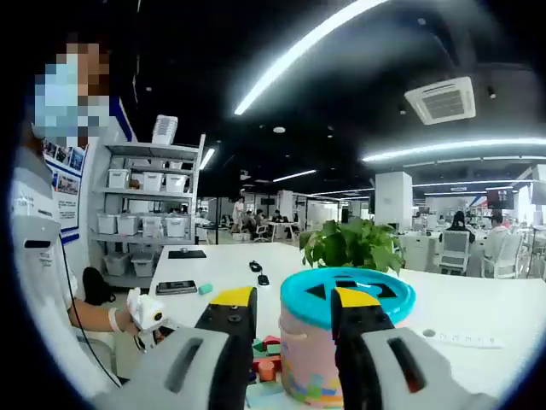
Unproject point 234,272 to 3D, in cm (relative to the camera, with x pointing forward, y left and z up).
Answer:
(83.8, 26.8, -32.4)

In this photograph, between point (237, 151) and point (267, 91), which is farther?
point (237, 151)

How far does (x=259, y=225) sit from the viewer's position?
6.222 meters

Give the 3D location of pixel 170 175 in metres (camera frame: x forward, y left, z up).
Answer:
(1.906, 1.492, 0.424)

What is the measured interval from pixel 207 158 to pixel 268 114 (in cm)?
255.7

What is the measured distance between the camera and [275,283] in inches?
28.97

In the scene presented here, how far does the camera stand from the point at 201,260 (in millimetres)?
988

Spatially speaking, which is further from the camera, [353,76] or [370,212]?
[370,212]

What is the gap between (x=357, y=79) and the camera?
65.69 inches

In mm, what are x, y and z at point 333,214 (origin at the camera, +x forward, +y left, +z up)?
(5907, -1575, -204)

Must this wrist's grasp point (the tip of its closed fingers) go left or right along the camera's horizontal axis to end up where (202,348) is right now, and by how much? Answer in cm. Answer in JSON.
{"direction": "left", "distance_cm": 4.4}

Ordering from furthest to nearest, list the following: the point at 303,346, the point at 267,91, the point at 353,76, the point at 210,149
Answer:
the point at 210,149 > the point at 267,91 > the point at 353,76 > the point at 303,346

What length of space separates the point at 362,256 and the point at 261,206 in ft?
18.995

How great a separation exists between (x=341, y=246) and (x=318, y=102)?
8.301 feet

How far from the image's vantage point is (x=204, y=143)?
3.715m

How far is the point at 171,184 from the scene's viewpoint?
1.926 m

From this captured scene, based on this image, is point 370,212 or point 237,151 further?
point 370,212

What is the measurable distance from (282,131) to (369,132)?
5.640ft

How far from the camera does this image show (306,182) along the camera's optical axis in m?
5.826

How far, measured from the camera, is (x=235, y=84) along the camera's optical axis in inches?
77.95

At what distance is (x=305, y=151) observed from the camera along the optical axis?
4239 millimetres

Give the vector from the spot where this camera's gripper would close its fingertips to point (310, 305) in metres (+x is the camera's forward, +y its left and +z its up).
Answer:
(0.060, -0.015, -0.058)

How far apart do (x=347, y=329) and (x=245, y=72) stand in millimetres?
2506

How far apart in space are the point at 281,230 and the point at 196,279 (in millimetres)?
5573

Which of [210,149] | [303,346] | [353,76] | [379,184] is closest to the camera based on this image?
[303,346]

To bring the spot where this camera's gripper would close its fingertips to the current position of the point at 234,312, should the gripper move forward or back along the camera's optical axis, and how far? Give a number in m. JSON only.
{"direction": "back", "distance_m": 0.050}

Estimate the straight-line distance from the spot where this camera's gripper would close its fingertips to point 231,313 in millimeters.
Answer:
65
